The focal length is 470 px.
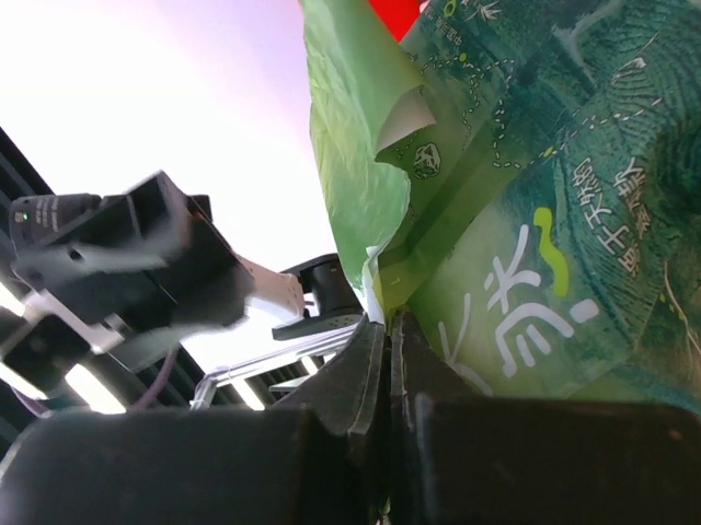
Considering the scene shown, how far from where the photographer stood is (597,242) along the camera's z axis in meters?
0.103

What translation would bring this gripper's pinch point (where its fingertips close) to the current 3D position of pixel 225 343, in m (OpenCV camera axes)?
(-0.332, 0.197, 1.113)

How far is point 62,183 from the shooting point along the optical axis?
104.1 cm

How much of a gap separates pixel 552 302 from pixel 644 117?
47 millimetres

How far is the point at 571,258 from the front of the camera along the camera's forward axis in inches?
4.18

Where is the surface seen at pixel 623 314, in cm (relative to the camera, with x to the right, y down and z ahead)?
(6.1, 1.2, 10.1)

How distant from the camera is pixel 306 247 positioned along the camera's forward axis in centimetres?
109.5

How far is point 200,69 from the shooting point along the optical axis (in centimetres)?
90.3

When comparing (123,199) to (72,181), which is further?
(72,181)

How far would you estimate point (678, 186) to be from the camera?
10.2cm

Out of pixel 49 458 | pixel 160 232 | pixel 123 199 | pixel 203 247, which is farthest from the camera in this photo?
pixel 203 247

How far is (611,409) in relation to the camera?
0.106ft

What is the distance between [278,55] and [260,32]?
1.93 inches

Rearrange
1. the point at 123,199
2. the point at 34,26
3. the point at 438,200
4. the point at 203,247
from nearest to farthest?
the point at 438,200 < the point at 123,199 < the point at 203,247 < the point at 34,26

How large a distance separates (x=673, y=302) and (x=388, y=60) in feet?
0.314

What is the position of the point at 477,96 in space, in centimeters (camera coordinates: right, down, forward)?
(4.0, -5.2, 14.3)

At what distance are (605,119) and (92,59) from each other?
3.349 feet

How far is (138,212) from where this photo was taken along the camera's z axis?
0.277 metres

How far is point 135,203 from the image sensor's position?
28.1 centimetres

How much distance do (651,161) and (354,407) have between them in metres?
0.085

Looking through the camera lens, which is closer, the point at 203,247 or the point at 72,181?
the point at 203,247

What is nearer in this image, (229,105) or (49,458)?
(49,458)

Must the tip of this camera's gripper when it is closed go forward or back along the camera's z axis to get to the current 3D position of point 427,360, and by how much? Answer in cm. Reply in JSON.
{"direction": "back", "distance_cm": 5.3}

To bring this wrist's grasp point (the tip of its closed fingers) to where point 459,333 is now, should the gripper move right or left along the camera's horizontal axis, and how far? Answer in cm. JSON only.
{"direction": "right", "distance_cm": 2.3}

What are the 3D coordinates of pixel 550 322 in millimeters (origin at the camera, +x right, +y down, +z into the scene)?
(48, 14, 108)

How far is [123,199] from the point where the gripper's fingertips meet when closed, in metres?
0.200

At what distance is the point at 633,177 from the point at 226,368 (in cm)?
129.3
